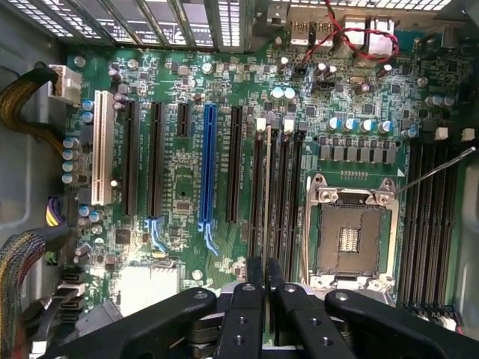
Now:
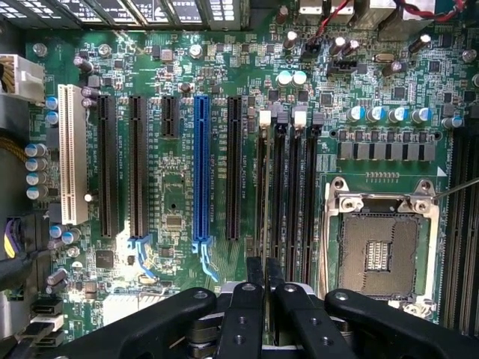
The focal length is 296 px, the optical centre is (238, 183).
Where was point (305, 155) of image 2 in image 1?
[292, 155]
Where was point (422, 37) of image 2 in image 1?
[385, 66]
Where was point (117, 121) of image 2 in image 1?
[140, 122]
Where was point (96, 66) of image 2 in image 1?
[124, 76]
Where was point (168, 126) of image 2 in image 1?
[182, 128]
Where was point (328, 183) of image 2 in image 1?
[310, 179]
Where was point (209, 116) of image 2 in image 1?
[216, 121]
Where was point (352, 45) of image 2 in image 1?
[331, 70]
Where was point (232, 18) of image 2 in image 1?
[238, 44]
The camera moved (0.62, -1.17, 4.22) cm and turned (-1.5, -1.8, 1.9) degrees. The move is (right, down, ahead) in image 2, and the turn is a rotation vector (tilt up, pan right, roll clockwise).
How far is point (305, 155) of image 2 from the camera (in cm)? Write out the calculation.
Same point in image 1: (292, 155)
Lens distortion: small
With the camera's turn undone = (292, 155) rotated by (1.5, 1.8, -1.9) degrees = (301, 145)
Parallax in y = 145 - 155 = -10 px
Pixels from centre = 145 - 183 = -38 px
Depth = (focal length × move down - pixels from centre × move ahead) / parallax = (296 × (-1.17) - (-38) × 4.22) / (-10) = (-346.32 - (-160.36)) / (-10) = -185.96 / (-10) = 18.6 cm
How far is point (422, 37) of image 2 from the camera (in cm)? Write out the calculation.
Same point in image 1: (385, 66)
Lens distortion: small
With the camera's turn undone = (385, 66) rotated by (1.5, 1.8, -1.9) degrees = (394, 50)
Parallax in x = 394 - 422 = -28 px
Pixels from centre = 394 - 238 = 156 px
Depth = (focal length × move right - pixels from centre × move ahead) / parallax = (296 × 0.62 - 156 × 4.22) / (-28) = (183.52 - 658.32) / (-28) = -474.8 / (-28) = 17.0 cm
